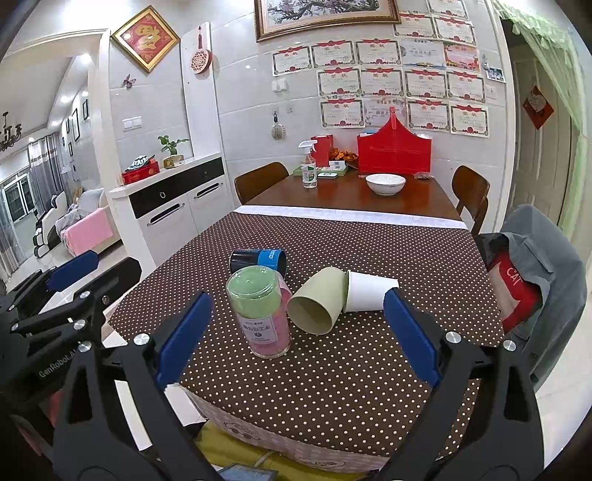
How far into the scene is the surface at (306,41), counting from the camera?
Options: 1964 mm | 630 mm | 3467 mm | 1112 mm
1112 mm
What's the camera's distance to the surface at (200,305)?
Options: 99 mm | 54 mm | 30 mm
99 mm
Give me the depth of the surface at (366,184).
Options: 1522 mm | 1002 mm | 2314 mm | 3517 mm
1002 mm
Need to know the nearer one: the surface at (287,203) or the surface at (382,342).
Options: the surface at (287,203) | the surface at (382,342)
the surface at (382,342)
